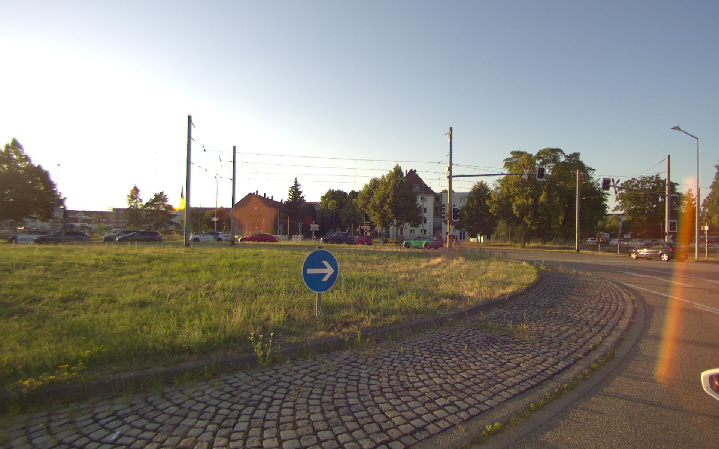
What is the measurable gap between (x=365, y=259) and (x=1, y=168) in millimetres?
66289

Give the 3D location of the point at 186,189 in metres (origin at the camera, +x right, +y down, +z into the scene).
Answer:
(-11.66, -2.37, 24.41)

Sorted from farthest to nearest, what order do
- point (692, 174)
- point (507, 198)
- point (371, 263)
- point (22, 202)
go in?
point (22, 202) > point (507, 198) > point (692, 174) > point (371, 263)

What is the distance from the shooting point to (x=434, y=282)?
8.93 m

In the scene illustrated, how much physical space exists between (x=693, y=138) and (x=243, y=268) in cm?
3743

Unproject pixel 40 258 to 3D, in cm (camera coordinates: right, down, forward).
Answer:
(-911, 86, 1043)

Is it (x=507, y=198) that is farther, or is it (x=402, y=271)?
(x=507, y=198)

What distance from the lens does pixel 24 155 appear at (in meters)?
56.5

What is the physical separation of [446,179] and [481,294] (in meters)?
19.8

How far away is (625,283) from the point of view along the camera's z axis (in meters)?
11.2

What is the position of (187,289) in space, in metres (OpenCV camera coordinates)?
(-3.19, 1.09, 6.73)

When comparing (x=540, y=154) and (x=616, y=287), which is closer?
(x=616, y=287)

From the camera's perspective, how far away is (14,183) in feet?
175

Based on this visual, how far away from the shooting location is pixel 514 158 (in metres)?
53.3

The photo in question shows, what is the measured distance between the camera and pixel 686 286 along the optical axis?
424 inches

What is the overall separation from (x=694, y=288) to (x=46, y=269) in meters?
17.1

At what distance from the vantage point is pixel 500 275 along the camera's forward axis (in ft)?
33.6

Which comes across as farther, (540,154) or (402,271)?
(540,154)

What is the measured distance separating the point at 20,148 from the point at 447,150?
66.2 metres

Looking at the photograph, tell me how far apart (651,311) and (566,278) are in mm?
4252

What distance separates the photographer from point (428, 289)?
755 cm

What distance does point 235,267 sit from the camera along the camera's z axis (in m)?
9.73

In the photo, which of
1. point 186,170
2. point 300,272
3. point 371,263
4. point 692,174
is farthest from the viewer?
point 692,174
